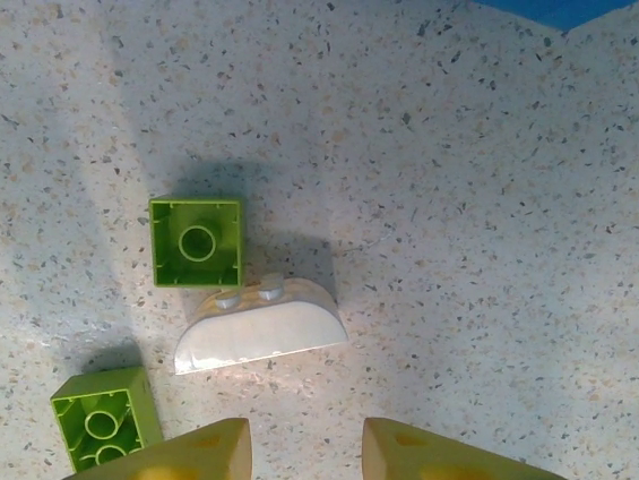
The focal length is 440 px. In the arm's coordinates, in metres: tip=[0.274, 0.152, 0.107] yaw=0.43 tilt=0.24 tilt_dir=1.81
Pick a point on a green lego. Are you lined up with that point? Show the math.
Green lego: pixel (106, 413)
Going straight down, the gripper lands at: (296, 333)
Offset right in the image ≈ -0.075 m
Offset up in the image ≈ -0.037 m
Image right, in the arm's axes = (cos(yaw), sin(yaw)) = (cos(0.43), sin(0.43)) = (0.909, 0.417)
Image up, in the arm's axes = (-sin(yaw), cos(yaw)) = (-0.417, 0.909)
Move = offset right × image right + offset up × image up = -0.075 × (0.909, 0.417) + (-0.037) × (-0.417, 0.909) = (-0.053, -0.065) m
New position = tip + move = (0.274, 0.152) + (-0.053, -0.065) = (0.221, 0.087) m
Length of the move = √((-0.053)² + (-0.065)²) = 0.084 m
Lined up (within 0.02 m)? 0.084 ≥ 0.02, so no
